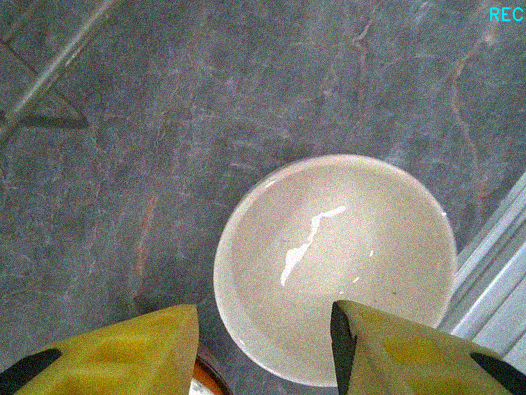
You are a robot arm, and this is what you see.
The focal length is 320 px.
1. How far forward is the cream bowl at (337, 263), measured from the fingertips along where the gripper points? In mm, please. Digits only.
91
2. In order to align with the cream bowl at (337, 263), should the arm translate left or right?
right
